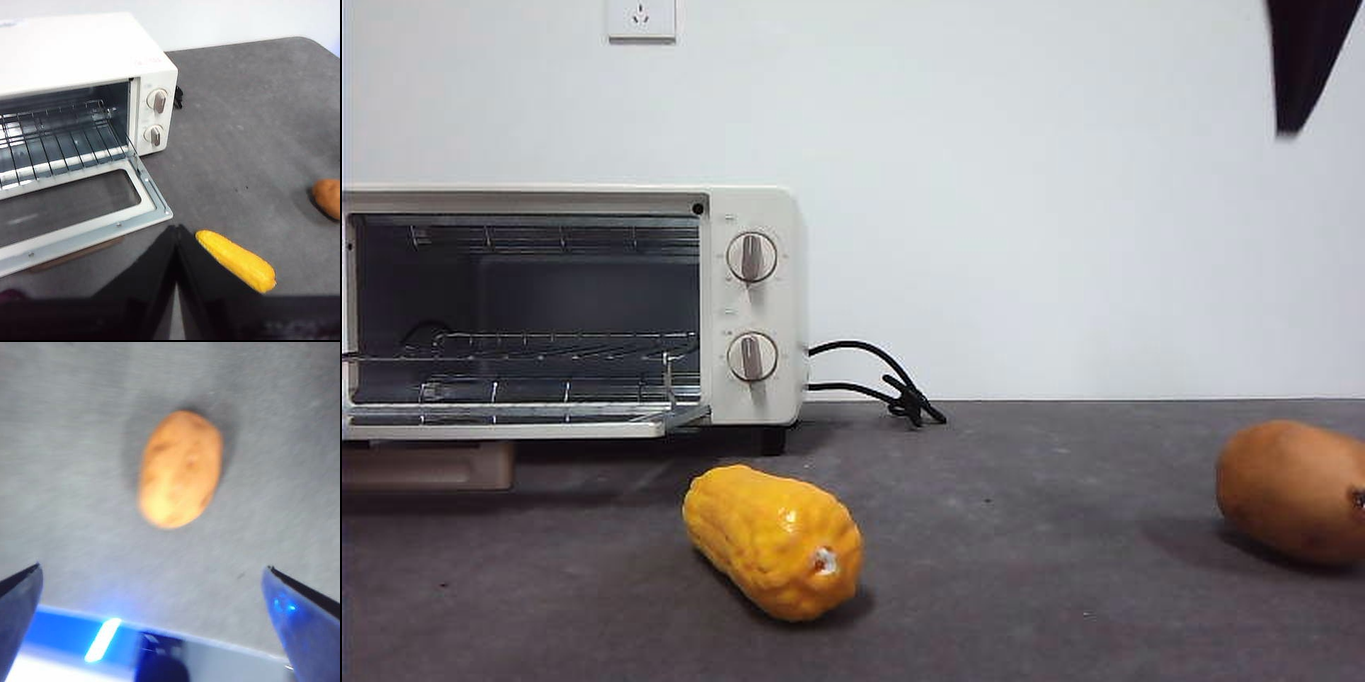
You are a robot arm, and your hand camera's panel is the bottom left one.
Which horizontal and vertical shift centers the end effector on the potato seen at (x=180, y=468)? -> Right 1.8 cm, up 1.3 cm.
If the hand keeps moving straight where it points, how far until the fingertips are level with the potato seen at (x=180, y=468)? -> 13.2 cm.
